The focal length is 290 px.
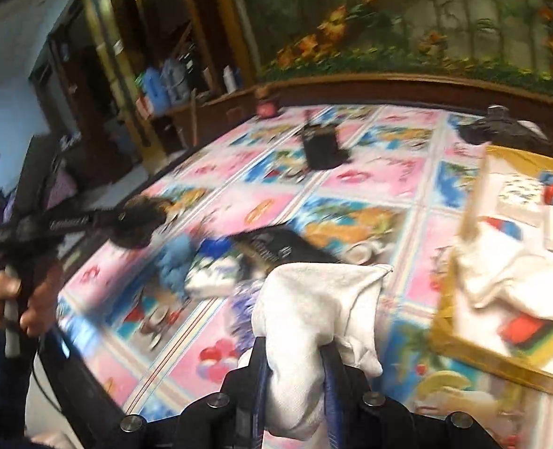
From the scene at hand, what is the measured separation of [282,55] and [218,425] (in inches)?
65.55

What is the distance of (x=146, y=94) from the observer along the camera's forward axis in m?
1.770

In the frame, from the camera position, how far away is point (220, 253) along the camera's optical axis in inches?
10.86

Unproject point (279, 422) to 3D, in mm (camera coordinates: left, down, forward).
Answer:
(0, 68, 83)

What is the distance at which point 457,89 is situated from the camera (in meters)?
0.990

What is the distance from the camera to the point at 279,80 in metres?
1.483

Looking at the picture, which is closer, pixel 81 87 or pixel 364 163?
pixel 364 163

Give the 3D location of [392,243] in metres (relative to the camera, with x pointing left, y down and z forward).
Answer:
(-0.115, 0.016, 0.274)

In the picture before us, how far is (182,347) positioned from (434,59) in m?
1.424

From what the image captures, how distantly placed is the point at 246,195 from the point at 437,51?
4.015 feet

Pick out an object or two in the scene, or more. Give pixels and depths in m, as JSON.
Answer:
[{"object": "white cloth", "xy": [313, 305], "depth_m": 0.118}, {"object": "yellow tray", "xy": [468, 325], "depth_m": 0.175}]

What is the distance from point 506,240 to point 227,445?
26.4 centimetres

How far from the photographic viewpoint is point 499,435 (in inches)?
4.16

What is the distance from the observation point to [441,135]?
0.463 meters

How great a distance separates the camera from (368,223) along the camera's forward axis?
1.004 ft

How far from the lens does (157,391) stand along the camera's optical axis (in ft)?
0.659

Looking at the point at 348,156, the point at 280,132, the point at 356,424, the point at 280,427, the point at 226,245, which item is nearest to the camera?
the point at 356,424

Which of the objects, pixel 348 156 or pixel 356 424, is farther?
pixel 348 156
